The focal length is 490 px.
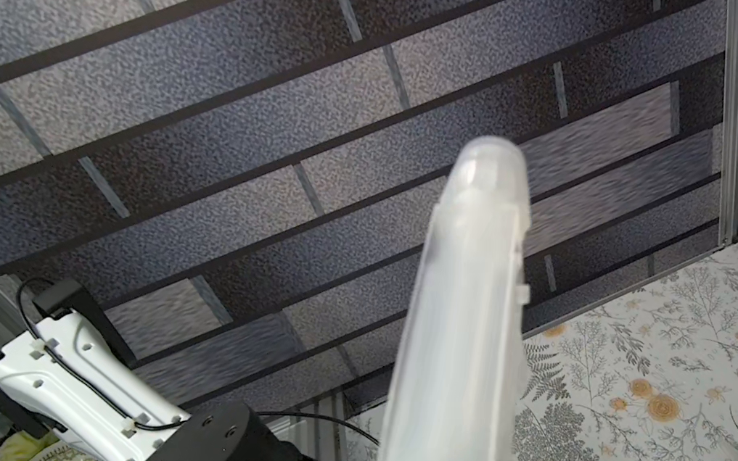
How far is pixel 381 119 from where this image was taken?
2.073 ft

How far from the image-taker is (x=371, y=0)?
580mm

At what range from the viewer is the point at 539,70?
0.624 meters

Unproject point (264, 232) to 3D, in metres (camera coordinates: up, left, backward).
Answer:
(-0.006, 0.126, -0.679)

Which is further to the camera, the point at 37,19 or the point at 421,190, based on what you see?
the point at 421,190

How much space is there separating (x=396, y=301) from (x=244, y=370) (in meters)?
0.244

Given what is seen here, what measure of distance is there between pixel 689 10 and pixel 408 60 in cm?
38.6

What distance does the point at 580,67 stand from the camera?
62.6cm

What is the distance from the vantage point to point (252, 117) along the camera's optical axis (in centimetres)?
62.1

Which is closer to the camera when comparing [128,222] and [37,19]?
[37,19]

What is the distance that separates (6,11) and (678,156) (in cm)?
82.6

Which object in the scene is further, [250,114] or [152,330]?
[152,330]

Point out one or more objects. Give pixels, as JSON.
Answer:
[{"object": "clear nozzle", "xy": [452, 419]}]

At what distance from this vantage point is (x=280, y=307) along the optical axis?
0.726 m

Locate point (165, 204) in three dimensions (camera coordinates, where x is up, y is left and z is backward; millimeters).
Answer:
(24, 231, -654)

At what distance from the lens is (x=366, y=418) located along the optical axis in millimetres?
736

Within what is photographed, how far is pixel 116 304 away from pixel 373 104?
1.330 feet

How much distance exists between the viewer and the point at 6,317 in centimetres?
69.0
